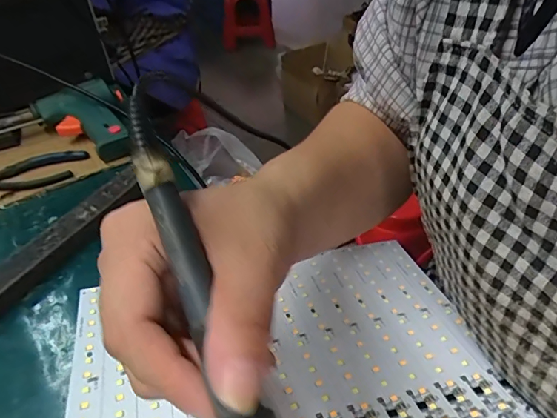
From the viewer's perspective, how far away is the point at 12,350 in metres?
0.294

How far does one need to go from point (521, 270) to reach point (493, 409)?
88mm

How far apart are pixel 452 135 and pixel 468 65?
3.3cm

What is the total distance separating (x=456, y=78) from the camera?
0.214 m

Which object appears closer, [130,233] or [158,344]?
[158,344]

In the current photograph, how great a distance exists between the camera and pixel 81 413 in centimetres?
22.3

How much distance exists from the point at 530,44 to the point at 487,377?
175mm

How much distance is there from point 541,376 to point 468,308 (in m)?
0.047

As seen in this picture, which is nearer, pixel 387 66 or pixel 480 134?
pixel 480 134

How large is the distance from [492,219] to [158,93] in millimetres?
1061

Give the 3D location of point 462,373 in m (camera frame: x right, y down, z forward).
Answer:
(0.104, 0.093, 0.251)

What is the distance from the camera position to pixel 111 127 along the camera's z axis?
0.455 metres

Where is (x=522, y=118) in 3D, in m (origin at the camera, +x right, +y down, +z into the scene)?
(0.096, -0.035, 0.174)

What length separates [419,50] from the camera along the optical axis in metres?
0.264

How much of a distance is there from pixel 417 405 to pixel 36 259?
0.283 m

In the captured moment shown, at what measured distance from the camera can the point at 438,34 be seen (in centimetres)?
25.3

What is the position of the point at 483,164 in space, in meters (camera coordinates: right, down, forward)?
(0.090, -0.020, 0.196)

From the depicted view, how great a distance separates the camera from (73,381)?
0.786 ft

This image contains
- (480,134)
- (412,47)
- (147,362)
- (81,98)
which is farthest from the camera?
(81,98)

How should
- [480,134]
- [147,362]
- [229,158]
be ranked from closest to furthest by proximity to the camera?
[147,362], [480,134], [229,158]

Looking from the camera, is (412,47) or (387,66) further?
(387,66)

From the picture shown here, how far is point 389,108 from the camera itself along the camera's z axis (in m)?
0.313

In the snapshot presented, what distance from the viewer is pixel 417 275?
326 millimetres
